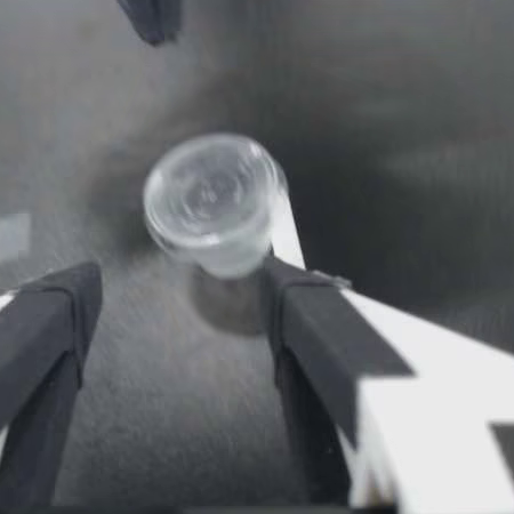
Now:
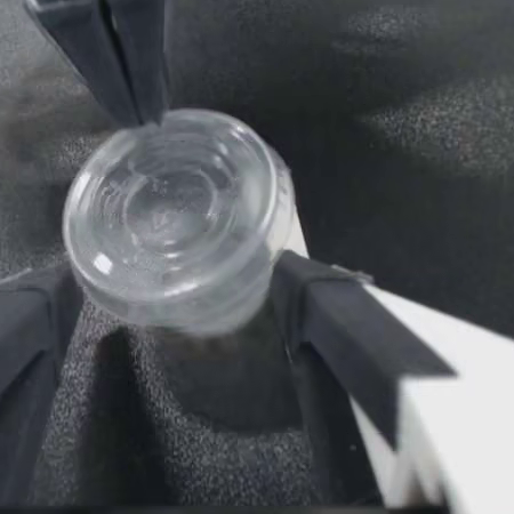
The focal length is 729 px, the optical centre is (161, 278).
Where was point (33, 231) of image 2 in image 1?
[113, 226]
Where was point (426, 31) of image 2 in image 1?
[380, 109]
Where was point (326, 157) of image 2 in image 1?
[311, 183]
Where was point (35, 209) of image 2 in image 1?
[116, 213]
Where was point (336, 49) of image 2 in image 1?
[322, 118]
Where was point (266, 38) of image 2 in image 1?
[276, 110]
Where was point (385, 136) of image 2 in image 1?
[350, 171]
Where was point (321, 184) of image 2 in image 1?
[307, 199]
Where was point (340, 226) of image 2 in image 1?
[318, 224]
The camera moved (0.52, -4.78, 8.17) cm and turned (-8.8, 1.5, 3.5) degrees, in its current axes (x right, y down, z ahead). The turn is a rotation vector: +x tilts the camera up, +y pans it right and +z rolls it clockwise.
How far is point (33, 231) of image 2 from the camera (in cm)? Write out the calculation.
Match in image 1: (113, 226)
Lens distortion: small
Without the rotation = (113, 226) rotated by (8.8, -1.5, -3.5) degrees = (86, 115)
Parallax in y = 115 - 231 = -116 px
Pixels from centre = 115 - 278 = -163 px
Depth = (focal length * move down - pixels from centre * move ahead) / parallax = (729 * (-4.78) - (-163) * 8.17) / (-116) = (-3484.62 - (-1331.71)) / (-116) = -2152.91 / (-116) = 18.6 cm
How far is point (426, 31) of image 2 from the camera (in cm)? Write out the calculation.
Match in image 1: (380, 109)
Lens distortion: small
Without the rotation = (380, 109) rotated by (8.8, -1.5, -3.5) degrees = (355, -26)
Parallax in x = 355 - 426 = -71 px
Pixels from centre = 355 - 161 = 194 px
Depth = (focal length * move right - pixels from centre * move ahead) / parallax = (729 * 0.52 - 194 * 8.17) / (-71) = (379.08 - 1584.98) / (-71) = -1205.9 / (-71) = 17.0 cm
